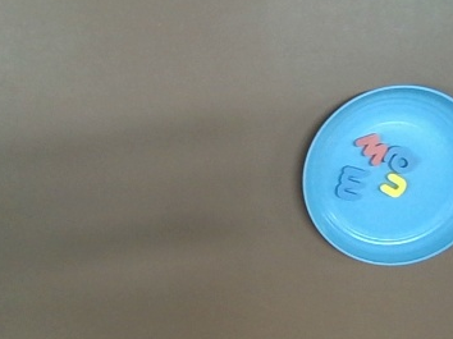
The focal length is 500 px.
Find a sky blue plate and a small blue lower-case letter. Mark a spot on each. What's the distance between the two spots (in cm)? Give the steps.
Sky blue plate: at (397, 179), depth ≈ 54.4 cm
Small blue lower-case letter: at (348, 189), depth ≈ 55.2 cm
Difference across the image ≈ 5.3 cm
Depth difference = 55.2 - 54.4 = 0.8 cm
Total distance = sqrt(difference across the image^2 + depth difference^2) = sqrt(5.3^2 + 0.8^2) = 5.4 cm
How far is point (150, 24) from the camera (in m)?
0.515
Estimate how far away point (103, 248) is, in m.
0.605
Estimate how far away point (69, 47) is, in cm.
52.8
